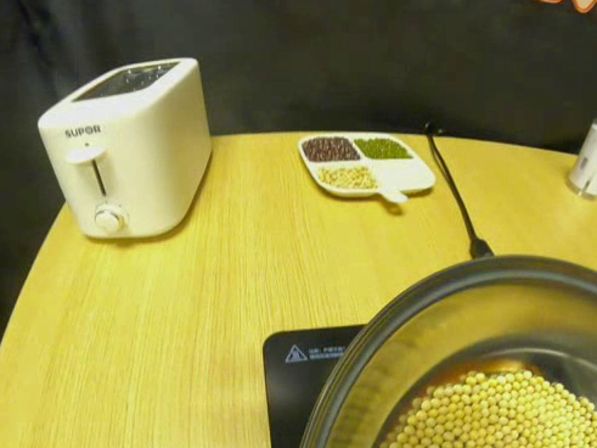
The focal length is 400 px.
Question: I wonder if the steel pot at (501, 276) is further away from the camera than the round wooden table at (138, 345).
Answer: no

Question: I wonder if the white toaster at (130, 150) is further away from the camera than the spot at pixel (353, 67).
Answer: no

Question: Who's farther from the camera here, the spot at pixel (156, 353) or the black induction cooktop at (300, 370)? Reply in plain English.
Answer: Of the spot at pixel (156, 353) and the black induction cooktop at (300, 370), the more remote from the camera is the spot at pixel (156, 353).

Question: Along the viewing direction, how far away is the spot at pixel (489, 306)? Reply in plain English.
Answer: Measured from the camera, the spot at pixel (489, 306) is 188 millimetres away.

